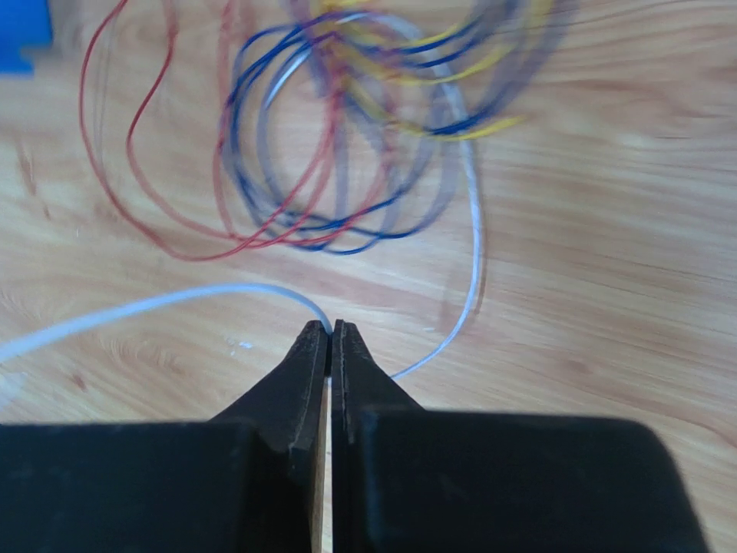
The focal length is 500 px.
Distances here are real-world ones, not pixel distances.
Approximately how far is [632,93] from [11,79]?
0.36 meters

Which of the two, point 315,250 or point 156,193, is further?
point 156,193

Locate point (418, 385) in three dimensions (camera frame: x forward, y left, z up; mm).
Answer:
(244, -24, -53)

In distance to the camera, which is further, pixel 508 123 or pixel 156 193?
pixel 156 193

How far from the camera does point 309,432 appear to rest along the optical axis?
0.07 m

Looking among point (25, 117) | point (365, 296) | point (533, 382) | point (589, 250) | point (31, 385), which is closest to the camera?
point (589, 250)

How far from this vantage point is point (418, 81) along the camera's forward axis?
199mm

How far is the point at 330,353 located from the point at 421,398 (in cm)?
14.2

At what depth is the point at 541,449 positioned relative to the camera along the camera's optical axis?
1.31 inches

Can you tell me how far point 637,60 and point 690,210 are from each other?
5.3 centimetres

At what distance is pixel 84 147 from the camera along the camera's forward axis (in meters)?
0.30

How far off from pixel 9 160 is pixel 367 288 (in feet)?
0.96

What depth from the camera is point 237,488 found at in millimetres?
32

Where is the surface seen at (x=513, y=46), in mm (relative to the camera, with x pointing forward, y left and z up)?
(181, -52, 83)

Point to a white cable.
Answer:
[190, 292]

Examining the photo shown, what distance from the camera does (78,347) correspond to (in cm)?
37.2

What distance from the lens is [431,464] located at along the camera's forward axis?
0.106 feet

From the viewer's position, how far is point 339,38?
0.21m
